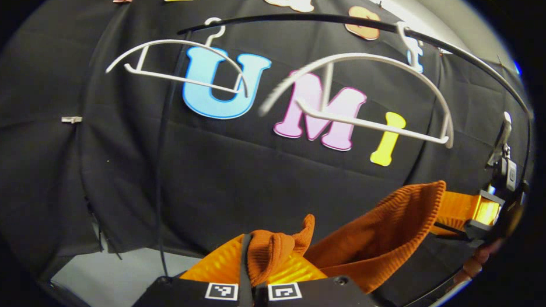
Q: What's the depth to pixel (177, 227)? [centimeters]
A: 79.5 cm.
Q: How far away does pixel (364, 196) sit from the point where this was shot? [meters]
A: 0.824 m.
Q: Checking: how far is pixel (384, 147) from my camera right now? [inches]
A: 30.5 in.
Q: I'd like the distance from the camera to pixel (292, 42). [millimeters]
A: 634 mm.
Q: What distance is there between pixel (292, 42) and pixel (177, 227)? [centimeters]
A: 111.7 cm.
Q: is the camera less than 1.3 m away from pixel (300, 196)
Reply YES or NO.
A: YES.
